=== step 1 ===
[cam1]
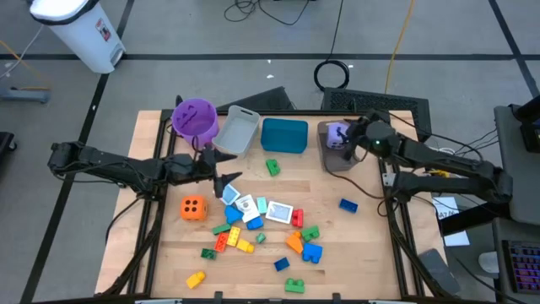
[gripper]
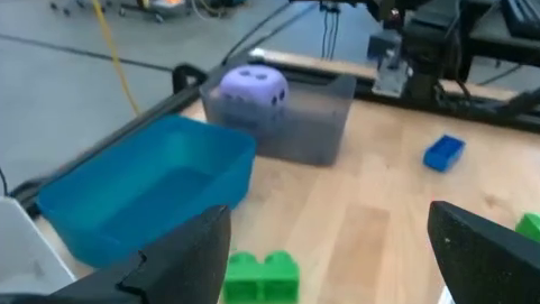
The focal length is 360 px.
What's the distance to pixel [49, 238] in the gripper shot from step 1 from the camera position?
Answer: ~368 millimeters.
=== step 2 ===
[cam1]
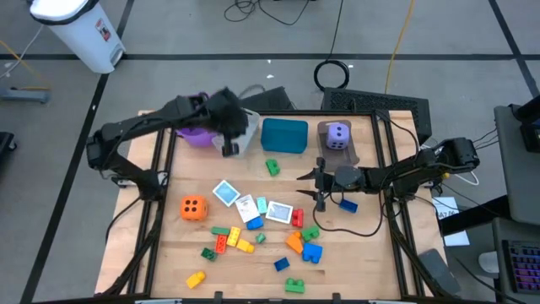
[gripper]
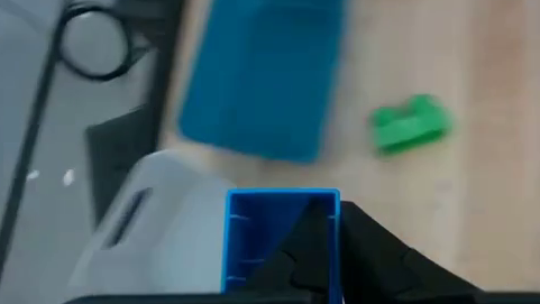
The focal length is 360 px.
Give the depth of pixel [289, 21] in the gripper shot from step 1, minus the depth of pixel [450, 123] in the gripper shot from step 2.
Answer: 3575 millimeters.
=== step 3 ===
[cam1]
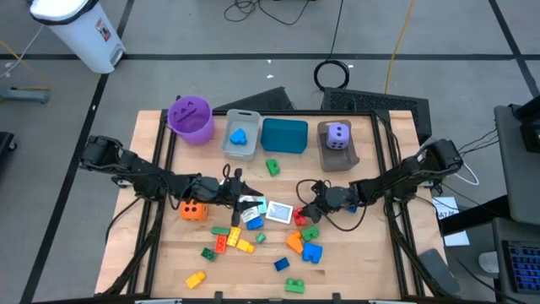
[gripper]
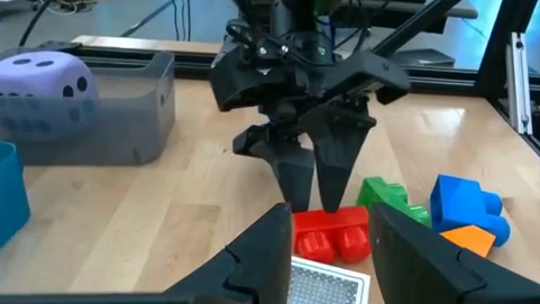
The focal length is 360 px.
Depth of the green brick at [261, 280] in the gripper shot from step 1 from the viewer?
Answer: ~292 millimeters.
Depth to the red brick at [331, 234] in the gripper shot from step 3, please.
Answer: ~284 millimeters.
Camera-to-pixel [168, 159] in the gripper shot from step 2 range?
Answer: ~305 millimeters.
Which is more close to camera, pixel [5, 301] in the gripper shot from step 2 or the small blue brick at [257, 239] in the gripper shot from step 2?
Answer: The small blue brick at [257, 239] in the gripper shot from step 2.
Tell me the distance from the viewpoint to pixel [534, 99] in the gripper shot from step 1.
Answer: ~543 millimeters.
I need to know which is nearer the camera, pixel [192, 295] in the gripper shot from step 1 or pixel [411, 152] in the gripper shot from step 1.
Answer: Pixel [192, 295] in the gripper shot from step 1.
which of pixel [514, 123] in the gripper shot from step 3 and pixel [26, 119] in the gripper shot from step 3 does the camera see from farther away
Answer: Pixel [514, 123] in the gripper shot from step 3.
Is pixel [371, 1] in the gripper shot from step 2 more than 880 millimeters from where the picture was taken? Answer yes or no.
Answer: No.
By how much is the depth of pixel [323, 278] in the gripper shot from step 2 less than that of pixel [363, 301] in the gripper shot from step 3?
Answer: 181 millimeters.
